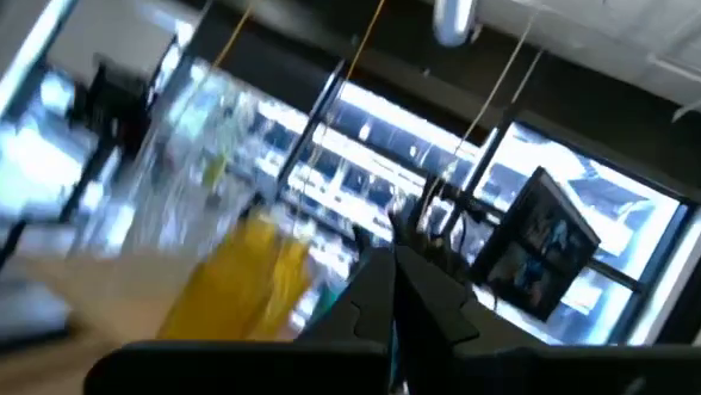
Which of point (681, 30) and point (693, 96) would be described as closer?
point (681, 30)

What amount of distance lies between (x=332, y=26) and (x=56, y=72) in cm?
228.2

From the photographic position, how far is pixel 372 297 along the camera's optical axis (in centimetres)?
7.3

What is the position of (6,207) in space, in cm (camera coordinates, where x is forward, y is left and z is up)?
(246.4, 220.2, -6.1)

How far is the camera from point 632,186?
260.7 centimetres

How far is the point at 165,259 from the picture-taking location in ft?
1.314

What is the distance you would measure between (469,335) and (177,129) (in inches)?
130.13

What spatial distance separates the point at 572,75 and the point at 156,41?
3.253 meters

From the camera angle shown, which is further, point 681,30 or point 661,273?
point 661,273

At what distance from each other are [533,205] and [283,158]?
2.271 metres

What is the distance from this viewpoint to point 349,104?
2.955 metres

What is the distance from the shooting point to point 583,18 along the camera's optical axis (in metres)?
2.372

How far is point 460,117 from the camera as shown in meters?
2.863

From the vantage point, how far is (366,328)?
6.1 centimetres

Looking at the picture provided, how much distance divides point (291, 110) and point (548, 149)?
1.920 meters

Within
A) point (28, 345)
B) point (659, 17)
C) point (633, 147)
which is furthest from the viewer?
point (633, 147)

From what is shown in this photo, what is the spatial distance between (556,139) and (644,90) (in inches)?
27.68

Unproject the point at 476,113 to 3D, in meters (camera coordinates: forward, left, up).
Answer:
(2.851, -0.935, 0.619)

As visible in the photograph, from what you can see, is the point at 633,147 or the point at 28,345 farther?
the point at 633,147

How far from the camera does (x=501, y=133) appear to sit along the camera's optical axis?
278.7 cm

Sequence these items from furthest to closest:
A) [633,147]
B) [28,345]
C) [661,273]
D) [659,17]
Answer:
[633,147]
[661,273]
[659,17]
[28,345]

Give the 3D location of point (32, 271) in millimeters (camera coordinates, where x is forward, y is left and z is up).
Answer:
(299, 247, -58)

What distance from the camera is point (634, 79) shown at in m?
2.610
